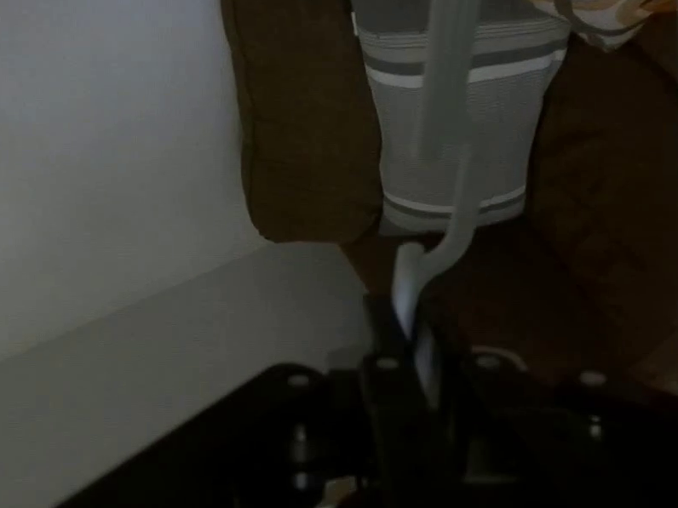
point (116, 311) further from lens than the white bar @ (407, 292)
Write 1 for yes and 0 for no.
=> 1
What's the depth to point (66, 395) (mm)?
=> ~1523mm
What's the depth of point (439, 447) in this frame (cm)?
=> ~9.6cm
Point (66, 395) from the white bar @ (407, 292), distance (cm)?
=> ~157.2cm
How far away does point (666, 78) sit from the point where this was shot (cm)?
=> ~84.6cm
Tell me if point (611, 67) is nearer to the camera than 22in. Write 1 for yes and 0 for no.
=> 0
